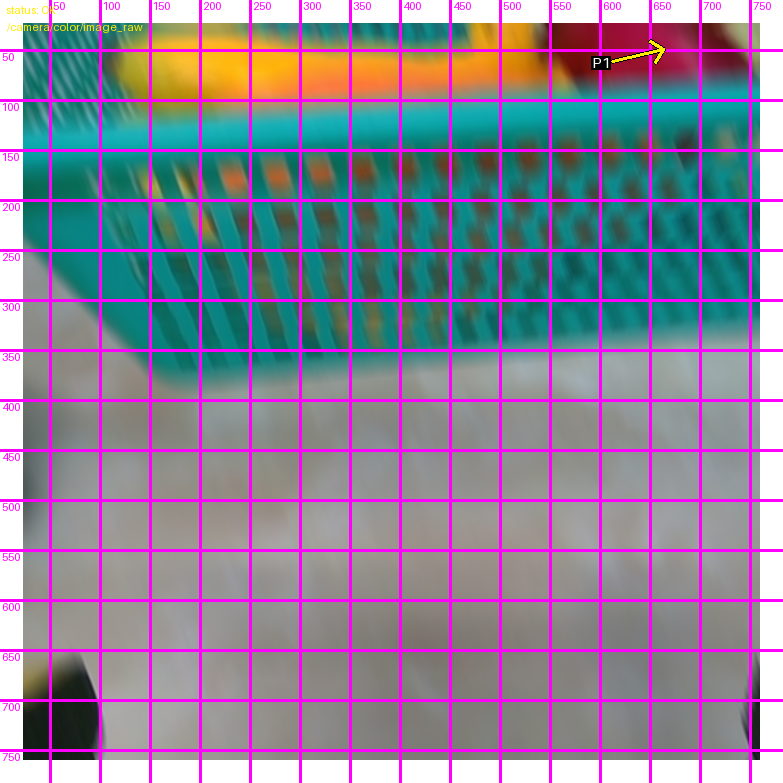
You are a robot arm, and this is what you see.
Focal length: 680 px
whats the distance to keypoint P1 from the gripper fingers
Estimated at 26.9cm.

